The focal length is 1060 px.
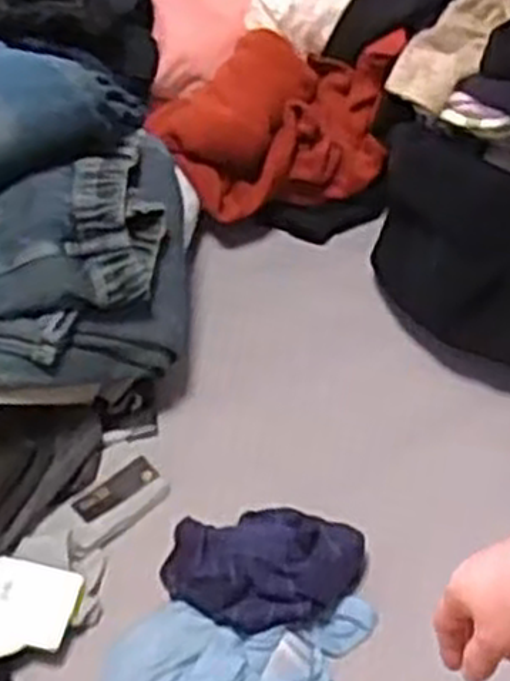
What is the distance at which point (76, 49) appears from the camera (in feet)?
3.857

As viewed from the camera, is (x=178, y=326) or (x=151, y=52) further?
(x=151, y=52)

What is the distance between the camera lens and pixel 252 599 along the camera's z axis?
2.895 ft

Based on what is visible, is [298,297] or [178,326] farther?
[298,297]

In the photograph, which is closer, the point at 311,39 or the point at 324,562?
the point at 324,562

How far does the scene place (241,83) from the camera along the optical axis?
3.723 feet

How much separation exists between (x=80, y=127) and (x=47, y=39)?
0.221 meters

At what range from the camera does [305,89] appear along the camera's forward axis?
116.1 cm

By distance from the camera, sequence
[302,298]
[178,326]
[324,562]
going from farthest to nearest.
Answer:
[302,298]
[178,326]
[324,562]

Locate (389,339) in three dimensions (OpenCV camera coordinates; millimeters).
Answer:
(143, -1, 1116)

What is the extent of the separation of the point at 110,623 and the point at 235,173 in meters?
0.486

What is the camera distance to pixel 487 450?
40.77 inches

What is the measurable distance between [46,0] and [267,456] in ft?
1.895

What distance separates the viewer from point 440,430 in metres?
1.057

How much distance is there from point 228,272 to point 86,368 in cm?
24.3

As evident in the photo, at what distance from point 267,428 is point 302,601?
226mm

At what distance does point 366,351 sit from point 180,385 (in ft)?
0.646

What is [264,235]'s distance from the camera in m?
1.174

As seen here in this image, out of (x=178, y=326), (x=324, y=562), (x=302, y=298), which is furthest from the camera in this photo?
(x=302, y=298)

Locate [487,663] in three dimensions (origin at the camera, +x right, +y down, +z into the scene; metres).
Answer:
(0.134, 0.185, 0.609)

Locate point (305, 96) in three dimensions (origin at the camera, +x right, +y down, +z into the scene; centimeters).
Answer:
(5.5, -26.7, 114.8)

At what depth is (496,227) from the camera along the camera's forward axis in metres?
1.005

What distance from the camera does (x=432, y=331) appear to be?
3.421 ft
